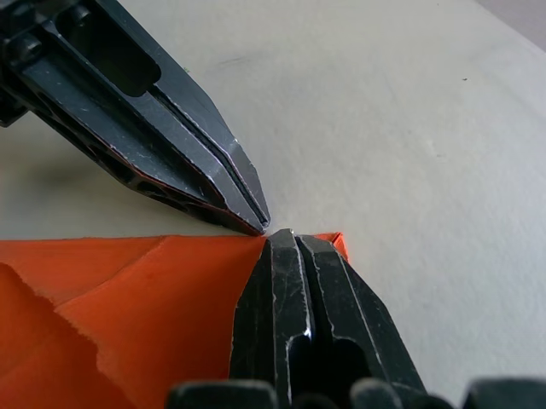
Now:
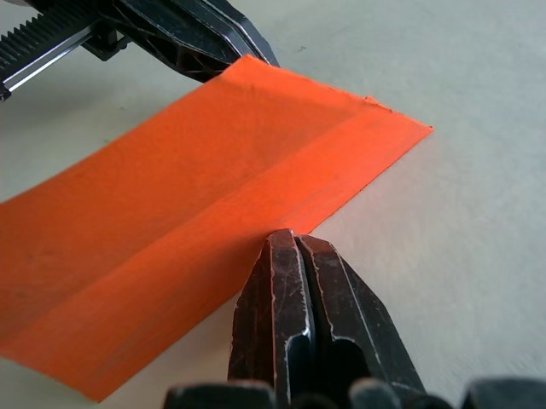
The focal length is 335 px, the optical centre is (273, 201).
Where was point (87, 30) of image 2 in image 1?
out of view
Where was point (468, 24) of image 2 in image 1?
[372, 77]
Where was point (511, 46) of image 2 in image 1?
[408, 115]
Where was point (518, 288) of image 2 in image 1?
out of view
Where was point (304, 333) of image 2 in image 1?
on the gripper
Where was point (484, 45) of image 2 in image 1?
[384, 107]
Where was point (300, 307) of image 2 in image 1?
on the gripper
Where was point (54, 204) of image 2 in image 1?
out of view
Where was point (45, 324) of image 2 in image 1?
out of view
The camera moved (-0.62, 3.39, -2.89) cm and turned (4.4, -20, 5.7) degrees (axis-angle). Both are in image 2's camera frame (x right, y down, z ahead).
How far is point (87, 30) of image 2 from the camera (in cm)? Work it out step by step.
In image 1: out of view, so can't triangulate
Depth by eye ≈ 11.4 cm
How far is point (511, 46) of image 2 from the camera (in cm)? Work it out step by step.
In image 1: (408, 115)
Lens distortion: small
With the camera's turn undone = (408, 115) rotated by (-4.4, 20, -5.7) degrees = (557, 103)
Disparity in y = 103 - 46 = 57 px
Pixels from centre = 103 - 201 = -98 px
Depth = (focal length × move down - pixels from centre × move ahead) / disparity = (335 × 3.39 - (-98) × (-2.89)) / 57 = (1135.65 - 283.22) / 57 = 852.43 / 57 = 15.0 cm
